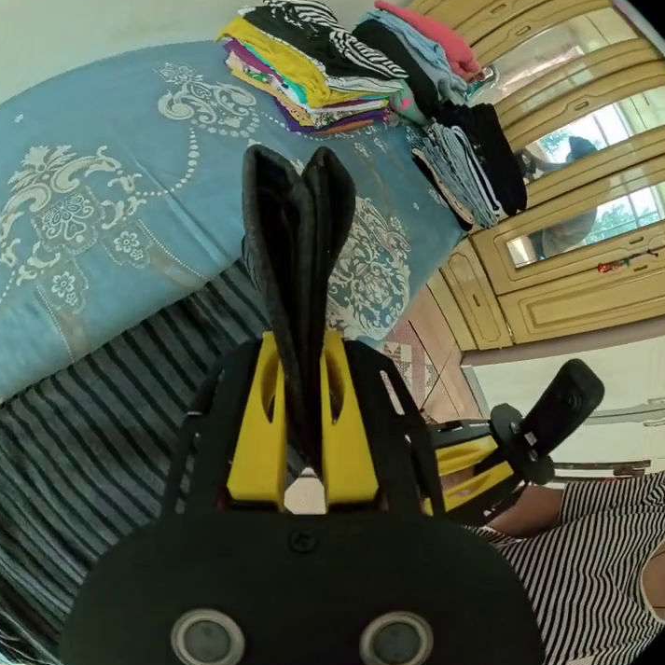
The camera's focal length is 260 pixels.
Is it pixel (x=379, y=188) or pixel (x=130, y=355) that's closer to the camera? Tell me briefly.
=> Pixel (x=130, y=355), by the look of it.
For the log: distance between pixel (x=130, y=355) and pixel (x=482, y=398)? Tell me briefly.
=> About 3.29 meters, straight-line.
For the log: distance between pixel (x=407, y=145) and pixel (x=440, y=394)? Answer in a sentence.
=> They're about 2.13 meters apart.
What's the camera's distance to pixel (x=504, y=390)? Tell me briefly.
=> Somewhere near 2.51 meters.
which one is more distant pixel (x=440, y=394) or pixel (x=407, y=145)
Answer in a sentence.
=> Pixel (x=440, y=394) is the more distant one.
